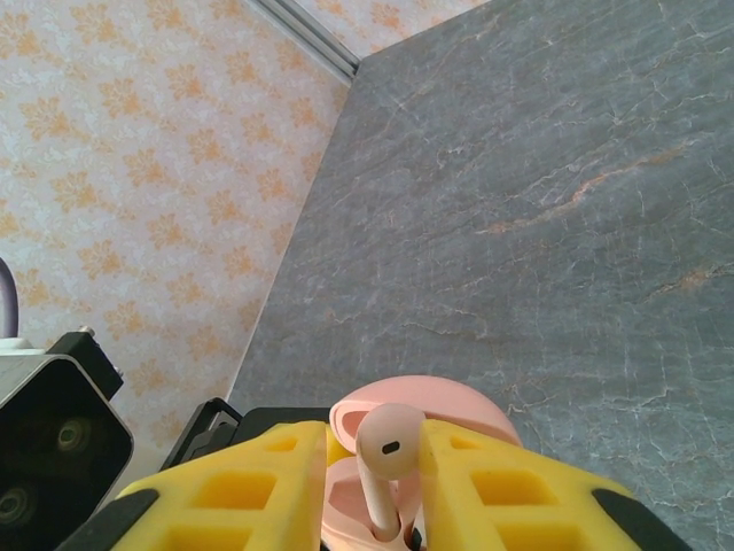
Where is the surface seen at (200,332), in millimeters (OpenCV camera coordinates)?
(-274, 97, 716)

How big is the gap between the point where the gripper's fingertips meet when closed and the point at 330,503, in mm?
25

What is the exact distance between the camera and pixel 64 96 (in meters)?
0.574

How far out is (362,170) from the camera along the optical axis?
0.626 metres

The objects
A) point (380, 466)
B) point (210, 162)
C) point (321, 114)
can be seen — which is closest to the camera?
point (380, 466)

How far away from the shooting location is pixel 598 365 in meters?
0.308

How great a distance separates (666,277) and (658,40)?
0.210m

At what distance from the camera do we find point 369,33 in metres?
0.727

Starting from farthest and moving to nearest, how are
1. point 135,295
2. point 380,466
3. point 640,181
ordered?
1. point 135,295
2. point 640,181
3. point 380,466

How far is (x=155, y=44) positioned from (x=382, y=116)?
33.9cm

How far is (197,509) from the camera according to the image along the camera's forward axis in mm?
59

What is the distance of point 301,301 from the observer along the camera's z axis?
0.616m

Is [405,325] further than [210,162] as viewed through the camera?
No

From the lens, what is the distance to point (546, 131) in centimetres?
41.6

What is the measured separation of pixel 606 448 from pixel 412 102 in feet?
1.549

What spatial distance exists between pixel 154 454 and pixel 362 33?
0.749 meters

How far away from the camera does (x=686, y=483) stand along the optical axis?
25.1cm

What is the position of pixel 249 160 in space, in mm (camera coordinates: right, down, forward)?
(-201, -183, 736)

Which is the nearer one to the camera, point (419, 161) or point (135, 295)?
point (419, 161)

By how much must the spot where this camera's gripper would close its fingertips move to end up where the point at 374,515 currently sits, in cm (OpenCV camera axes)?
(0.0, 1.8, 0.4)

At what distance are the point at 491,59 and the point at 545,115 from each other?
13.3 centimetres

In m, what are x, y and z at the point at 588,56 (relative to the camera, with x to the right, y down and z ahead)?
(0.202, -0.199, 0.412)

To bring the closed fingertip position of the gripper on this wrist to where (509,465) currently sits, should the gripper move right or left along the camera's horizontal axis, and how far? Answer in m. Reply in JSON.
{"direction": "right", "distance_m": 0.021}

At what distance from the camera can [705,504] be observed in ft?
0.794

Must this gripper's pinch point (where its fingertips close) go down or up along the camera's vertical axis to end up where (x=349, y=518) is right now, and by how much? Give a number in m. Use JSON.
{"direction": "down", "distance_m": 0.021}

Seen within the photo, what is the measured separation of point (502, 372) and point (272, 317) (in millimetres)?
392

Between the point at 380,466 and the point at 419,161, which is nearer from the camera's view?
the point at 380,466
